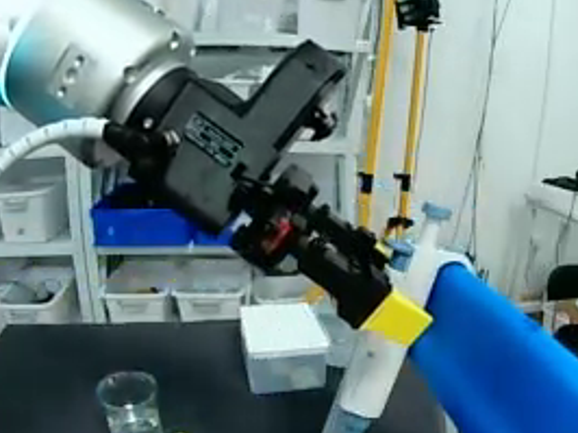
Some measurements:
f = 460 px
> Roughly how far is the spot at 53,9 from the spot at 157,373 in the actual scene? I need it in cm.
50.9 centimeters.
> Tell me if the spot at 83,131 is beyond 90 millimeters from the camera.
Yes.
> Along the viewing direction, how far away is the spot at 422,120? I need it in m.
2.377 meters.
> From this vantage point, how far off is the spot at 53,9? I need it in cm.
20.9 centimeters.
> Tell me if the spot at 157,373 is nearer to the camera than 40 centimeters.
No.
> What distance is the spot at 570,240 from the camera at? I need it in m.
2.597 meters.
